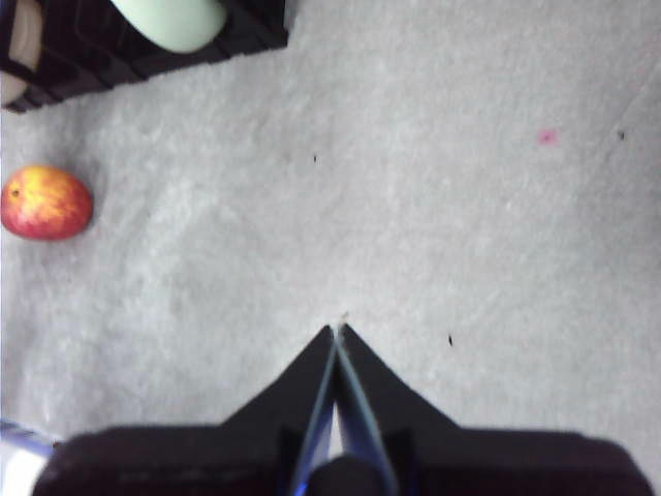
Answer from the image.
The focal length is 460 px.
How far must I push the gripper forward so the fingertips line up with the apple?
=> It's 293 millimeters.
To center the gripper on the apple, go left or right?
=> The apple? left.
